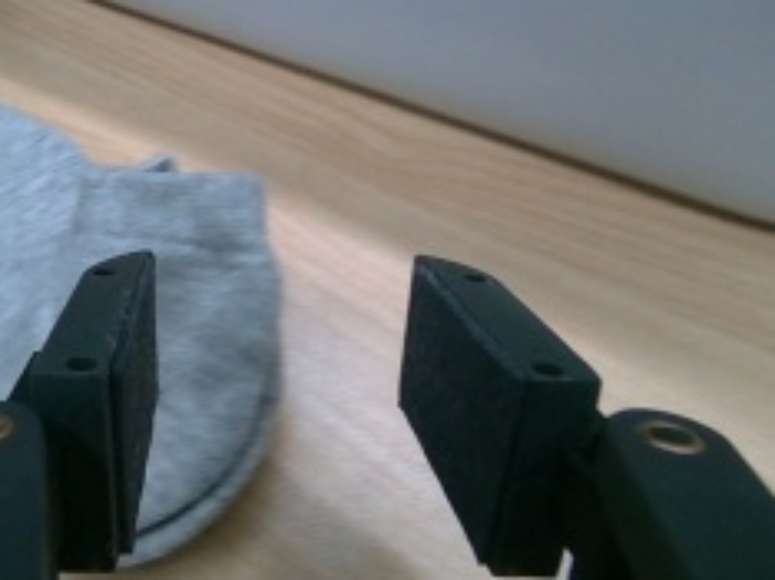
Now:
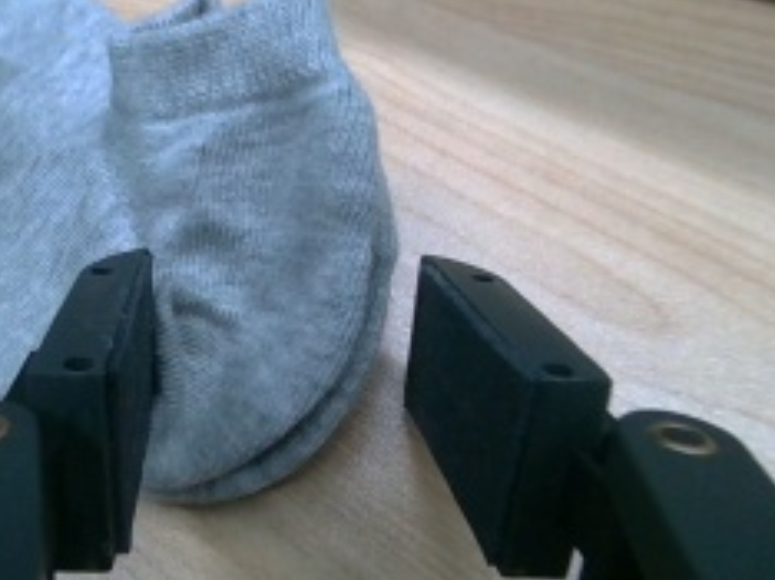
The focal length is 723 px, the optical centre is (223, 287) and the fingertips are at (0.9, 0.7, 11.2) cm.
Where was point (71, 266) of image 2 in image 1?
[16, 356]
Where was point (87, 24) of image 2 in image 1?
[60, 158]
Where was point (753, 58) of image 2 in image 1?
[585, 224]
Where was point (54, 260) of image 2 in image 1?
out of view
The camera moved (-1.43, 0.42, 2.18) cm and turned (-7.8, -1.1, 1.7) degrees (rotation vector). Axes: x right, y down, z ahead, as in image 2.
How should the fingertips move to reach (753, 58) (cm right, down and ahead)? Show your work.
Match in image 1: (585, 224)
Lens distortion: small
Without the rotation = (585, 224) rotated by (7.8, 1.1, -1.7) degrees = (607, 110)
Disparity in x = 607 - 753 = -146 px
Pixels from centre = 607 - 223 = 384 px
Depth = (focal length * move right - pixels from centre * move ahead) / disparity = (723 * (-1.43) - 384 * 2.18) / (-146) = (-1033.89 - 837.12) / (-146) = -1871.01 / (-146) = 12.8 cm
Right of the camera = (x - centre x) * depth / focal length = (753 - 223) * 12.8 / 723 = 9.4 cm
Down from the camera = (y - centre y) * depth / focal length = (58 - 287) * 12.8 / 723 = -4.1 cm
From the fingertips = (right, down, depth) - fingertips = (9.4, -4.1, 12.8) - (0.9, 0.7, 11.2) = (8.5, -4.8, 1.6) cm
Would closing now pinch that exact spot? no
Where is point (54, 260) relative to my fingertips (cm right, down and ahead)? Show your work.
Match in image 1: out of view, so can't triangulate
Depth by eye ~ 11.6 cm
Right of the camera = (x - centre x) * depth / focal length = (54 - 223) * 11.6 / 723 = -2.7 cm
Down from the camera = (y - centre y) * depth / focal length = (260 - 287) * 11.6 / 723 = -0.4 cm
From the fingertips = (right, down, depth) - fingertips = (-2.7, -0.4, 11.6) - (0.9, 0.7, 11.2) = (-3.6, -1.1, 0.4) cm
Would closing now pinch that exact spot? maybe
